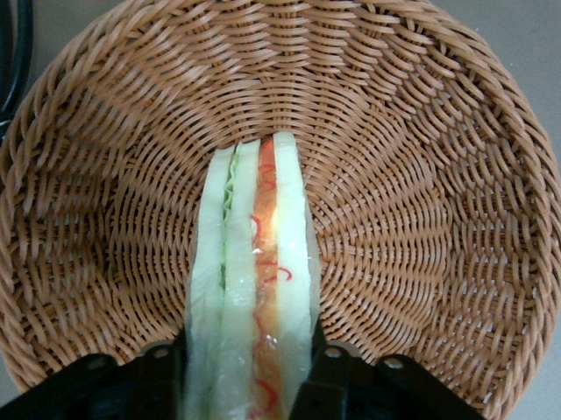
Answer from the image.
1. Find the distance between the spot at column 411, row 212 and the camera.
21.2 cm
2. Is the spot at column 483, row 229 nearer the camera than the spot at column 493, row 101 is? Write 1 for yes and 0 for no.
0
3. How far off is the spot at column 392, row 228 from whoever took this picture?
21.2 cm
4. Now find how far the spot at column 312, row 235 is from the spot at column 308, row 178.
5.7 cm
5. In this picture, how far from the camera is the spot at column 238, row 16?
17.3 cm
6. In this picture, how far from the camera is the spot at column 308, row 178?
20.8 cm
